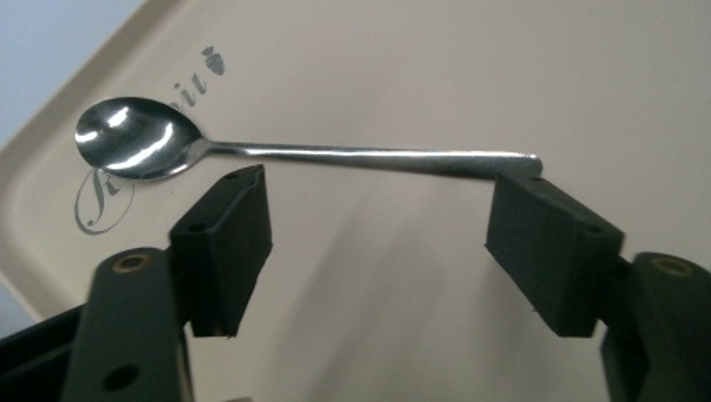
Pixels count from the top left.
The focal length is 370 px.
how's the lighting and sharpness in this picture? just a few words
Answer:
dim and a bit soft
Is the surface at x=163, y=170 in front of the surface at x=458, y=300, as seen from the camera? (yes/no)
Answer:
No.
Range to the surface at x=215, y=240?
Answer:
~74 mm.
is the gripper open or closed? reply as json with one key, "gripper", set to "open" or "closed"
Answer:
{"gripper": "open"}
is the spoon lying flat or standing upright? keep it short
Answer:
lying flat
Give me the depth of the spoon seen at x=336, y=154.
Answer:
~148 mm.
